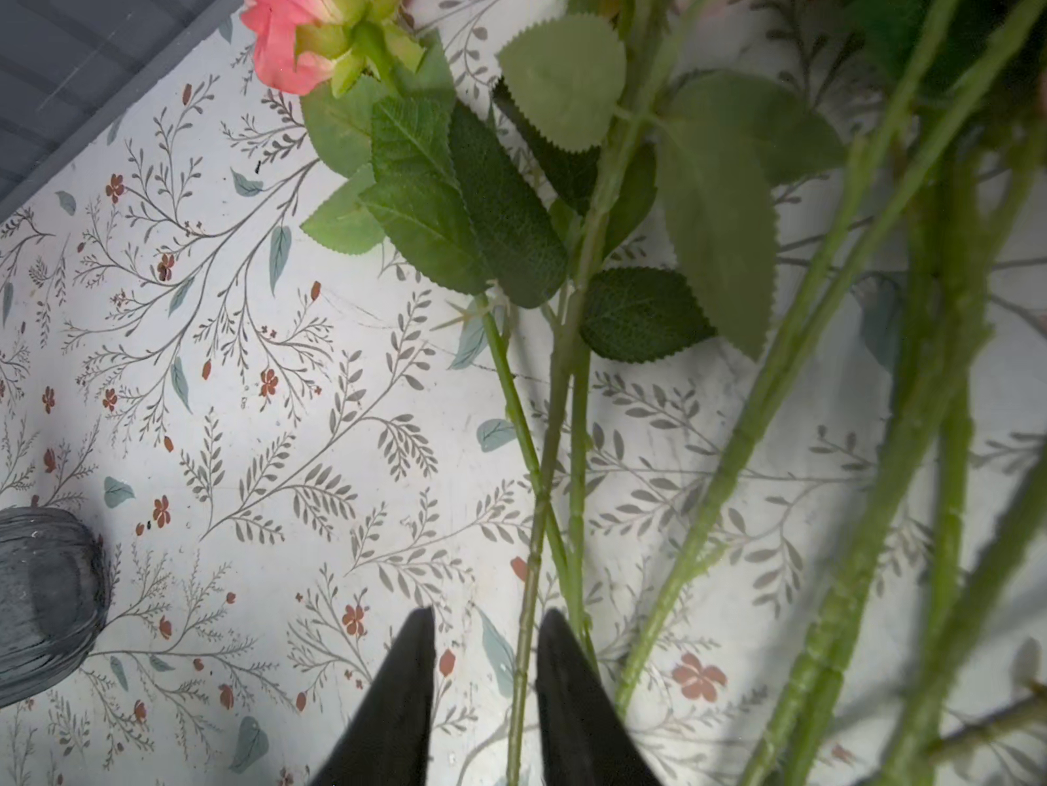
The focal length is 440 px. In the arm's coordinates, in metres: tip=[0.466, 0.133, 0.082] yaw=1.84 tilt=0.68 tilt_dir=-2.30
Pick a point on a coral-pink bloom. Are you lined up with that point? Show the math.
Coral-pink bloom: at (275, 69)
Where the gripper would land, going straight down: (560, 564)
Error right in the image ≈ -0.114 m
Error up in the image ≈ 0.183 m
Image right, in the arm's axes = (cos(yaw), sin(yaw)) = (cos(1.84), sin(1.84)) = (-0.266, 0.964)
Image up, in the arm's axes = (-sin(yaw), cos(yaw)) = (-0.964, -0.266)
Move = error right × image right + error up × image up = -0.114 × (-0.266, 0.964) + 0.183 × (-0.964, -0.266) = (-0.146, -0.159) m
Target = tip + move = (0.466, 0.133) + (-0.146, -0.159) = (0.320, -0.026) m
Length of the move = √((-0.146)² + (-0.159)²) = 0.216 m
Lined up (within 0.02 m)? 0.216 ≥ 0.02, so no
